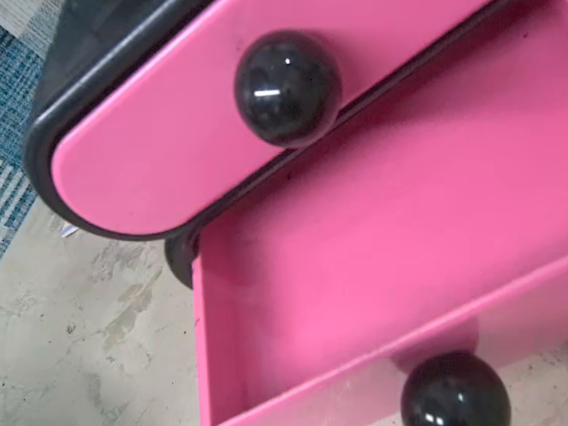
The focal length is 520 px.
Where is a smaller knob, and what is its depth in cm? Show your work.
Pixel: (288, 83)
Endpoints: (235, 89), (341, 89)
Span in pixels = 341 - 235 = 106 px
Actual span ~ 3.0 cm
Depth = focal length * actual span / span in pixels = 520 * 3.0 / 106 = 14.7 cm
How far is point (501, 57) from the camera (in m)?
0.207
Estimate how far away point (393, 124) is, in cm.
22.7
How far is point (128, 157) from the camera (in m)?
0.168
